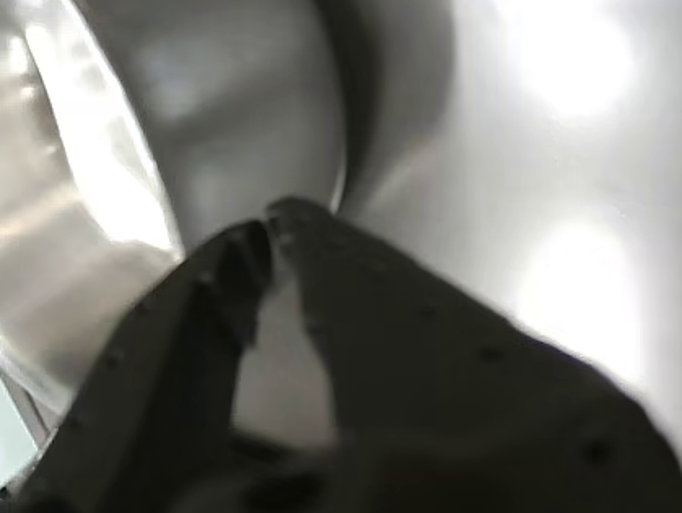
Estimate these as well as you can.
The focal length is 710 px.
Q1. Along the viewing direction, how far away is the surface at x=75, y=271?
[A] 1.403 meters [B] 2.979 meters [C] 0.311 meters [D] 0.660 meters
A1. [C] 0.311 meters

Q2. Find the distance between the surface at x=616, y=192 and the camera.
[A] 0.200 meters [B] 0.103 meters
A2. [A] 0.200 meters

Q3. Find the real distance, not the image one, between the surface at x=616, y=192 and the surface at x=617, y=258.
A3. 0.023 meters

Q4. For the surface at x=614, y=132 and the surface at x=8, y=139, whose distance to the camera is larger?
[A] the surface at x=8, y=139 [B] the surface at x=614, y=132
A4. [A] the surface at x=8, y=139

